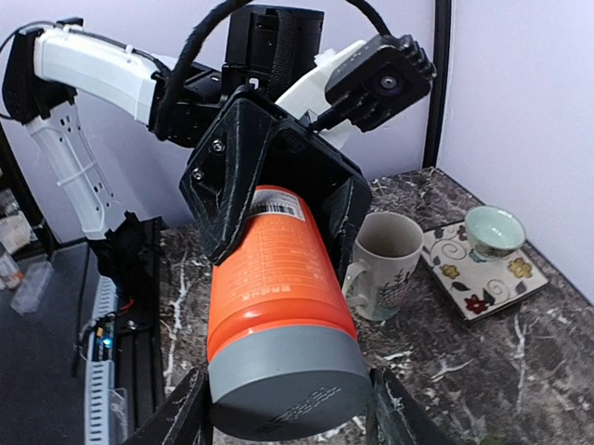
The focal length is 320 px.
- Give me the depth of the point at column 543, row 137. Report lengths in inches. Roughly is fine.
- About 18 inches
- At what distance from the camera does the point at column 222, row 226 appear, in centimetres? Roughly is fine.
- About 12 centimetres
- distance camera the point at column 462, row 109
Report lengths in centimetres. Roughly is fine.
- About 66 centimetres
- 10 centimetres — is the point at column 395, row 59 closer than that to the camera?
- No
